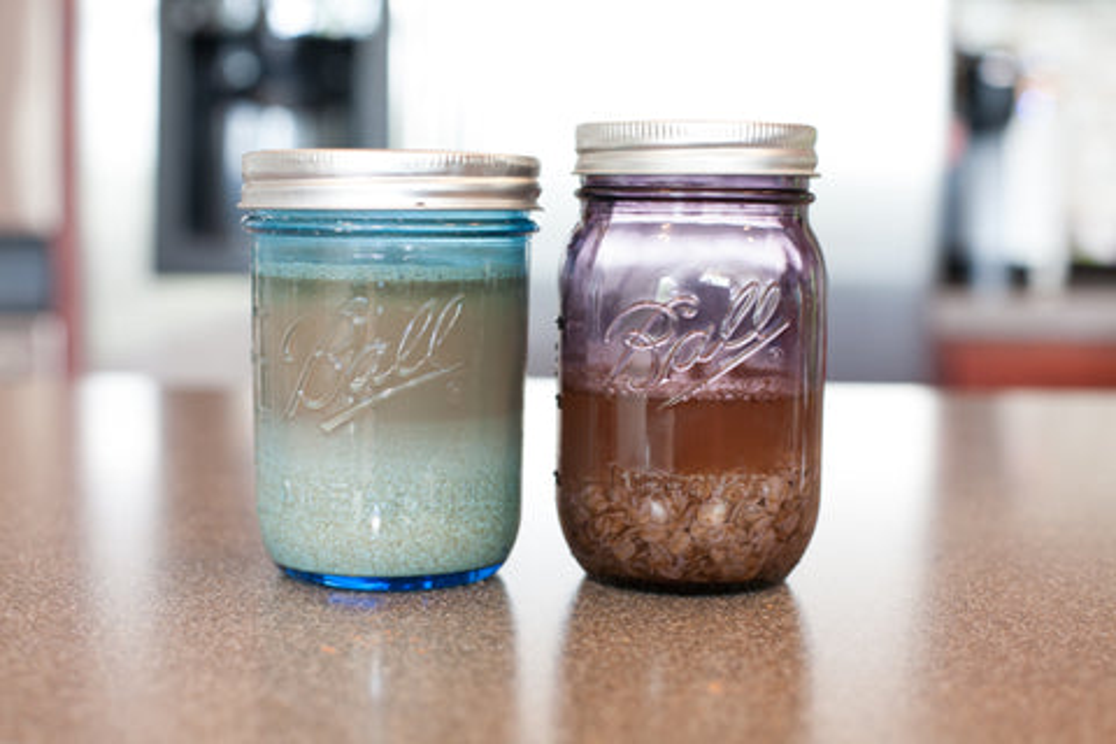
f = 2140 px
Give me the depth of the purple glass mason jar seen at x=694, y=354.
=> About 0.615 meters
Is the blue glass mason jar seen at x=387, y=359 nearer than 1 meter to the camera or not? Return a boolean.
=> True
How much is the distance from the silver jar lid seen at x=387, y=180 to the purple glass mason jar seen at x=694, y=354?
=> About 0.101 meters
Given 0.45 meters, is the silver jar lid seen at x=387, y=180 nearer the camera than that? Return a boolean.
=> False
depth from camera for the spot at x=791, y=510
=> About 0.632 meters
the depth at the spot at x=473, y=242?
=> About 0.626 meters
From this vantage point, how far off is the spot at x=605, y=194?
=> About 0.631 meters
